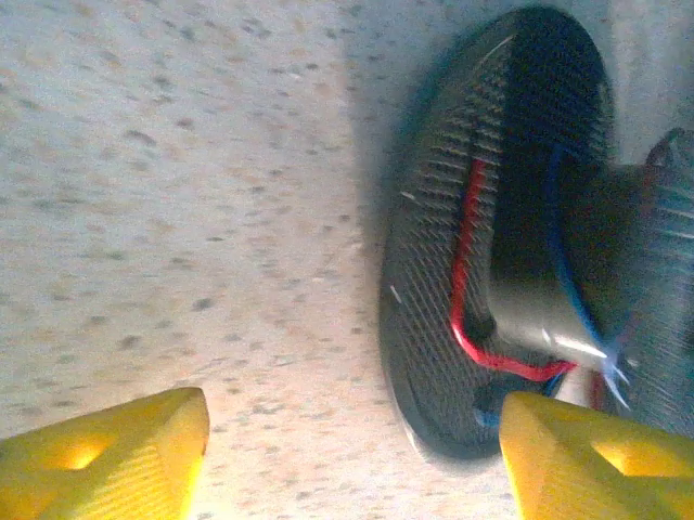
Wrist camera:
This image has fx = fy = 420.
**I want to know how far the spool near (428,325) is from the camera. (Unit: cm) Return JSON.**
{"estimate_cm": 15.0}

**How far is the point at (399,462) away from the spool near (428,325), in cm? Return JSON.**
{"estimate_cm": 6.1}

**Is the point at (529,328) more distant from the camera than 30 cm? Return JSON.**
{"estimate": false}

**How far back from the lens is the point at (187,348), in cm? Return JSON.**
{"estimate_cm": 10.7}

